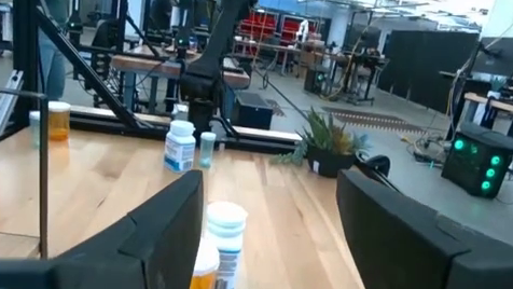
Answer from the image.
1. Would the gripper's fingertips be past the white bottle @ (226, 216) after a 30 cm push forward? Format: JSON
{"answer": true}
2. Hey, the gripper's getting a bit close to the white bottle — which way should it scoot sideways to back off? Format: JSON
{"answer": "right"}
